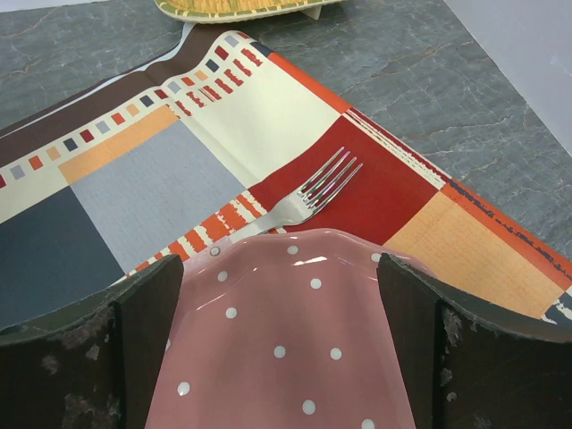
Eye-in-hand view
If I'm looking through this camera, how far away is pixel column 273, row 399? About 17.3 centimetres.
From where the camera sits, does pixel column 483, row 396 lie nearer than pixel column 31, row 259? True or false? True.
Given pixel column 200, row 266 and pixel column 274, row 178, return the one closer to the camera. Pixel column 200, row 266.
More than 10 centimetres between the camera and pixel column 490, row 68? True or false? True.
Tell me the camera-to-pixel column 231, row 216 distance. About 23.8 centimetres.
